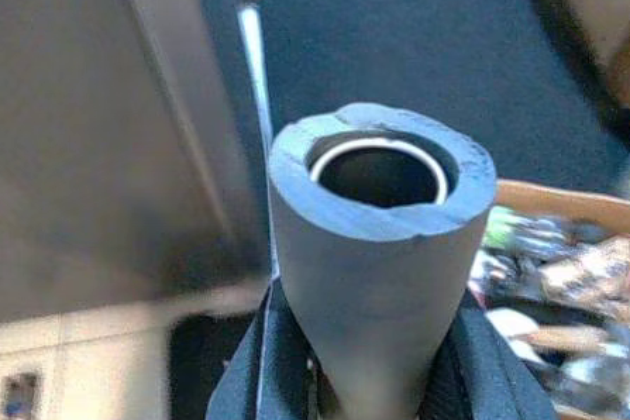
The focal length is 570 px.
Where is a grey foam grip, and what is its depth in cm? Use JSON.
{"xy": [374, 276], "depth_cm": 6.3}
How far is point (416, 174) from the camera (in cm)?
7.4
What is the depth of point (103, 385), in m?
0.943
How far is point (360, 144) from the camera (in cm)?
7.7
